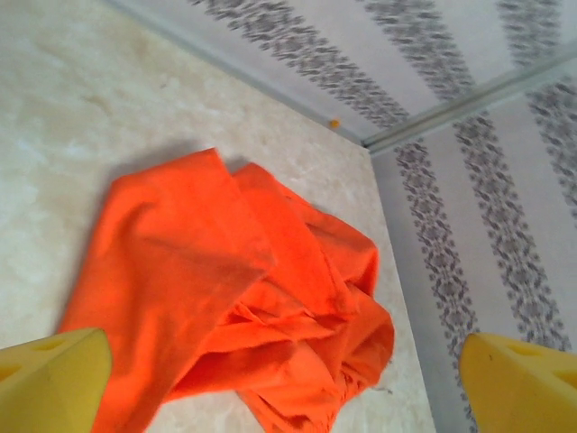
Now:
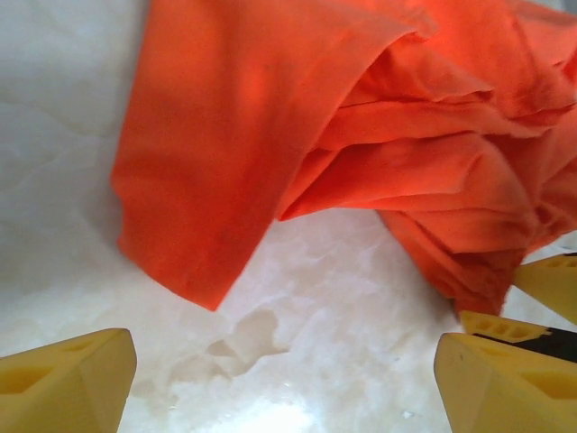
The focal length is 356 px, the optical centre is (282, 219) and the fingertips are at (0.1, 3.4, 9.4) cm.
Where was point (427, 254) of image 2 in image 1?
[266, 418]
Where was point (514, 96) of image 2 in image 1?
[325, 301]
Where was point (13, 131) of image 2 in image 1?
out of view
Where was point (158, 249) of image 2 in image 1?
out of view
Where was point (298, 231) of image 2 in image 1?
[169, 408]
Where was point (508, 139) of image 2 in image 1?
[315, 339]
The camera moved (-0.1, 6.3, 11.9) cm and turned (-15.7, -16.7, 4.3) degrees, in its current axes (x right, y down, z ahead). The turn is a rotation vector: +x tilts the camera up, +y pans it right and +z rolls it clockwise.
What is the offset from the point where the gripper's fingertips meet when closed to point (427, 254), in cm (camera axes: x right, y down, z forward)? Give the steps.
In image 1: (266, 418)
Lens distortion: small
Corrected for the turn = (266, 418) rotated by (15.7, 16.7, -4.3) degrees = (379, 305)
Parallax in y = 305 − 254 = 51 px
Pixels from centre = 305 − 219 = 86 px
Depth = (focal length × move down − pixels from centre × move ahead) ÷ parallax = (356 × 6.3 − 86 × 11.9) ÷ 51 = (2242.8 − 1023.4) ÷ 51 = 1219.4 ÷ 51 = 23.9 cm
Right of the camera = (x − centre x) × depth ÷ focal length = (427 − 282) × 23.9 ÷ 356 = 9.7 cm
Down from the camera = (y − centre y) × depth ÷ focal length = (254 − 219) × 23.9 ÷ 356 = 2.3 cm
From the fingertips = (right, down, depth) − fingertips = (9.7, 2.3, 23.9) − (0.1, 3.4, 9.4) = (9.6, -1.1, 14.5) cm
Would closing now pinch that exact spot? no
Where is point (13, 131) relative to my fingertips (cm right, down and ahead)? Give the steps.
In image 1: out of view, so can't triangulate
Depth by eye ≈ 13.9 cm
Right of the camera = (x − centre x) × depth ÷ focal length = (13 − 282) × 13.9 ÷ 356 = -10.5 cm
Down from the camera = (y − centre y) × depth ÷ focal length = (131 − 219) × 13.9 ÷ 356 = -3.4 cm
From the fingertips = (right, down, depth) − fingertips = (-10.5, -3.4, 13.9) − (0.1, 3.4, 9.4) = (-10.6, -6.8, 4.5) cm
Would closing now pinch that exact spot? no
